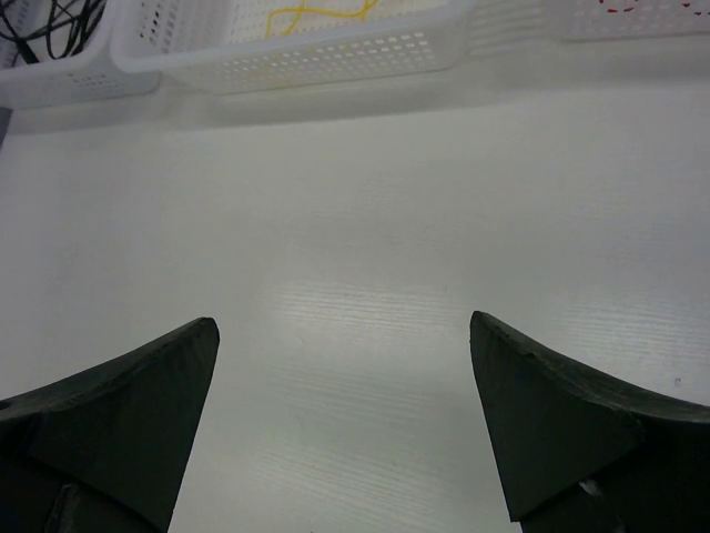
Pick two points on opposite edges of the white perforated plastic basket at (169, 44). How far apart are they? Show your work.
Physical size ≈ 32.0 cm
Edge pixels: (111, 46), (464, 46)
Size in pixels = 464 - 111 = 353 px
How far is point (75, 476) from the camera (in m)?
0.076
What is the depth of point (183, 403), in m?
0.120
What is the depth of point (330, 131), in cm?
42.5
